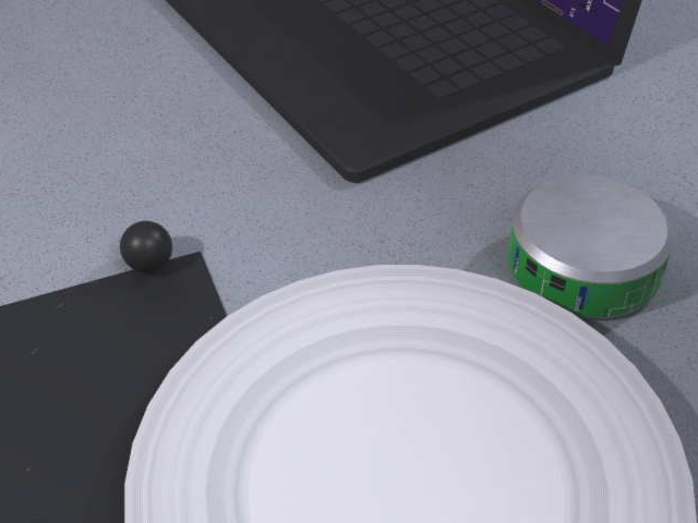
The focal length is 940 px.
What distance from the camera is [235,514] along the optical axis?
0.413 m

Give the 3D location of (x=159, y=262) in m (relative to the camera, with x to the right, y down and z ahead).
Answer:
(-0.104, 0.000, 0.516)

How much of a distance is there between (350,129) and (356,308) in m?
0.159

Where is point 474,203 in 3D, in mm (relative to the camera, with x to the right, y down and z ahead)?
(76, -35, 568)

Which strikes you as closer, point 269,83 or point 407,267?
point 407,267

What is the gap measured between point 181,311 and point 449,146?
211mm

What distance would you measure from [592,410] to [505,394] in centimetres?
4.2

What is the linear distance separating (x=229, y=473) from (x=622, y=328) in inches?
8.61

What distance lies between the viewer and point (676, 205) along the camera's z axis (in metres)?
0.564

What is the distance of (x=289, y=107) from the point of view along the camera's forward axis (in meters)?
0.621

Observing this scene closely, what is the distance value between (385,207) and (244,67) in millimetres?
167

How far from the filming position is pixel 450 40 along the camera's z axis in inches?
26.54

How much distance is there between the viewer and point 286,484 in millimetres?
426

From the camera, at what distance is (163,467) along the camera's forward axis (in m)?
0.418

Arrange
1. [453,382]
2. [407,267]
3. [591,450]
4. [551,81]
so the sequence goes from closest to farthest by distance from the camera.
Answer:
[591,450]
[453,382]
[407,267]
[551,81]

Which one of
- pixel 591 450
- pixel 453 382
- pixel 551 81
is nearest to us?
pixel 591 450

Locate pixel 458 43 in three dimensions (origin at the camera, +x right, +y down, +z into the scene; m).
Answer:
(0.078, -0.156, 0.672)

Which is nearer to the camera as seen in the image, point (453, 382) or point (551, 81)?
point (453, 382)

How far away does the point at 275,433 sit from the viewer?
44.6cm

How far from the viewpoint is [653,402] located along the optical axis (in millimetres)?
435

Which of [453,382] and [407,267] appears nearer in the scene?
[453,382]

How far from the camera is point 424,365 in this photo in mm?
473

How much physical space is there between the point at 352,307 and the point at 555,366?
0.107 m
